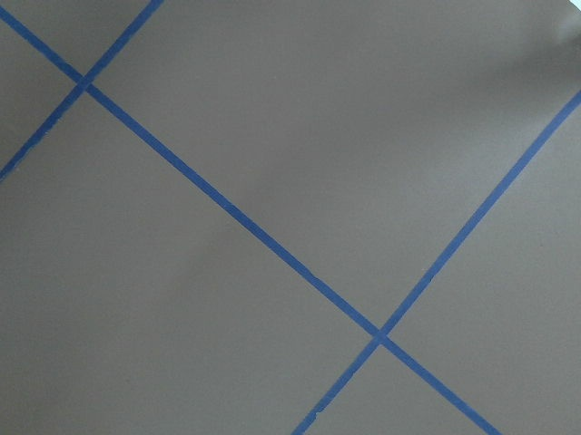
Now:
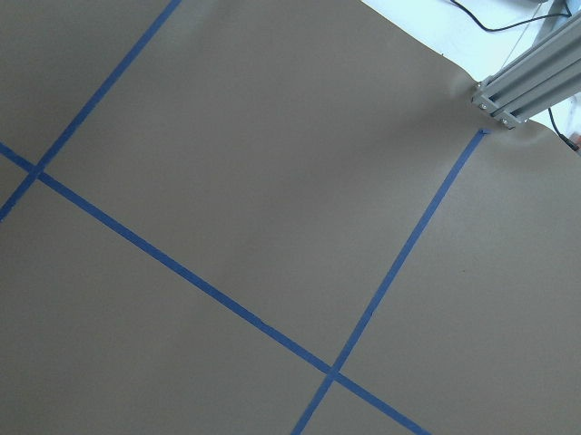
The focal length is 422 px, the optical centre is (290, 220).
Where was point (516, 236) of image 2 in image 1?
out of view
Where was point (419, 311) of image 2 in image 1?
[484, 283]
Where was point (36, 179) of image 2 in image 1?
[84, 92]
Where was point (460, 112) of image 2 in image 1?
[566, 62]
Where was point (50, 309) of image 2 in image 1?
[91, 233]
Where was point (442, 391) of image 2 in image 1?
[495, 371]
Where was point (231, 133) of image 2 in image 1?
[299, 61]
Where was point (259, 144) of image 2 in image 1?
[328, 76]
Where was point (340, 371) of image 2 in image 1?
[389, 335]
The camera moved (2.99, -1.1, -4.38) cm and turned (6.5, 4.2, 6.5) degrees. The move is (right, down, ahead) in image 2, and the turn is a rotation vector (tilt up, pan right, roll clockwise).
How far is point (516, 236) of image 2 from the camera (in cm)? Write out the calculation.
In image 1: out of view, so can't triangulate
Depth ≈ 52.1 cm
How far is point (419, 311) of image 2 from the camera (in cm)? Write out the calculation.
In image 1: (484, 283)
Lens distortion: small
Corrected for the turn = (484, 283) rotated by (-6.5, -4.2, -6.5) degrees = (460, 309)
Shift in x = 460 − 419 = 41 px
Pixels from centre = 460 − 290 = 170 px
Depth = (focal length × move right − pixels from centre × move ahead) ÷ shift = (422 × 2.99 − 170 × (-4.38)) ÷ 41 = (1261.78 − (-744.6)) ÷ 41 = 2006.38 ÷ 41 = 48.9 cm
